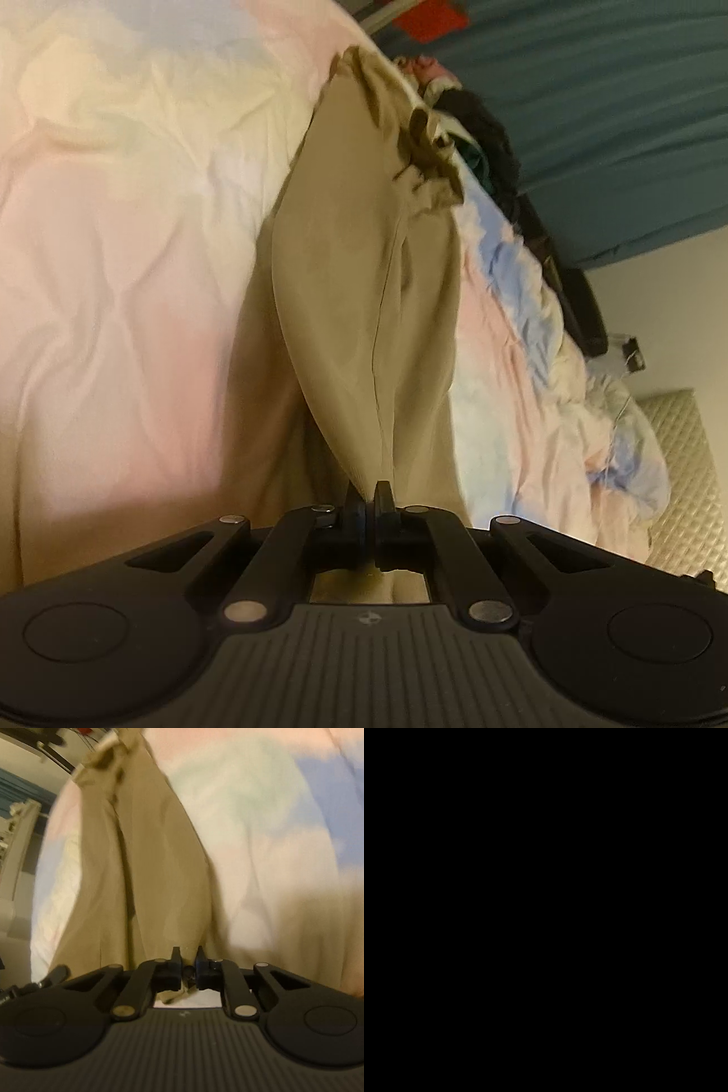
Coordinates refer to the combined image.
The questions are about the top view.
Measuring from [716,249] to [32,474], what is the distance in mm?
2717

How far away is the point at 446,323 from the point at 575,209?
6.532 feet

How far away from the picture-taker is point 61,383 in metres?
0.14

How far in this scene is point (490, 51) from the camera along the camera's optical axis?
134.5 cm

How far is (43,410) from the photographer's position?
0.13 m

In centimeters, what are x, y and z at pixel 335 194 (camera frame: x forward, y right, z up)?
(34.1, -2.5, 14.7)

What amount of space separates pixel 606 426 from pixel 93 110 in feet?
3.96

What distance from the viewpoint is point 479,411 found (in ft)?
1.61

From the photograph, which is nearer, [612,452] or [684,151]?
[612,452]

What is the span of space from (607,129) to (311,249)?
200.0 cm

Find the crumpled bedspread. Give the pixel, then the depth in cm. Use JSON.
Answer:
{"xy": [86, 269], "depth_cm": 16.3}

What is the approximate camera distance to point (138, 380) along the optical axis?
0.17m

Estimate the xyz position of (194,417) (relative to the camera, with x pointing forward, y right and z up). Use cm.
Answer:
(19.6, -8.4, -2.6)

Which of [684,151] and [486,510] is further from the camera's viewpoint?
[684,151]

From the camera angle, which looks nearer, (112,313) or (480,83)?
(112,313)

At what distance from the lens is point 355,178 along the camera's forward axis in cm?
37.7

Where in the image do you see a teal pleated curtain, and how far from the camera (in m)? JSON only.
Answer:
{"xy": [646, 113], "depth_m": 1.366}

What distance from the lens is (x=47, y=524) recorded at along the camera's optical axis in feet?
0.39

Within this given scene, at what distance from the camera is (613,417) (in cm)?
114.8
